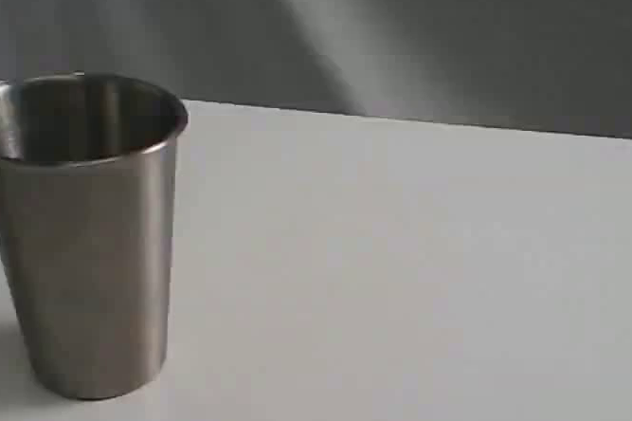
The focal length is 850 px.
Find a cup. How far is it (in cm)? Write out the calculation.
Location: (65, 137)
Opposite edges: (53, 76), (156, 376)
Apparent size = sqrt((156 - 53)^2 + (376 - 76)^2) = 317 px
Actual size: about 13.8 cm
Distance from the camera = focal length * actual size / apparent size = 850 * 13.8 / 317 = 37.0 cm
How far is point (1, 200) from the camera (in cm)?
31.5
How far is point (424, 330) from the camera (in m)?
0.445
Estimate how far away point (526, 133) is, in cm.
68.4
